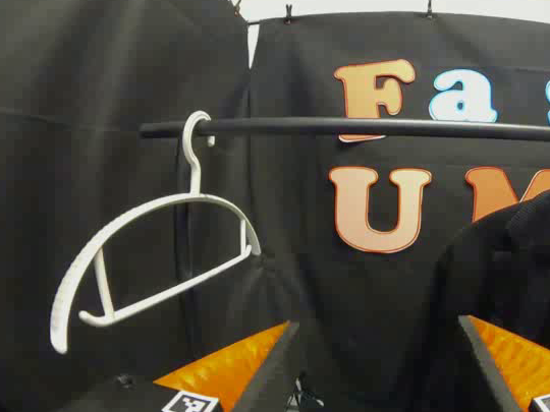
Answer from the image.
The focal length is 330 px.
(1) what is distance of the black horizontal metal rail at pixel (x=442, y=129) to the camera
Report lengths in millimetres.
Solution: Approximately 245 mm
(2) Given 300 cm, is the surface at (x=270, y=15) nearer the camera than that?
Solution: Yep
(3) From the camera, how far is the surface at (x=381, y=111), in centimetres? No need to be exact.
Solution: Approximately 92 cm
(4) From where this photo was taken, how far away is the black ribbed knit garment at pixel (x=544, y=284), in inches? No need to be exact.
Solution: Approximately 9 in
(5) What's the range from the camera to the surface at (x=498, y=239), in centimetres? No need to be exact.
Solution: Approximately 30 cm
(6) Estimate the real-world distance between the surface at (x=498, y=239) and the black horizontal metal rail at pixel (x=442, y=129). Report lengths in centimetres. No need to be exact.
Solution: Approximately 17 cm
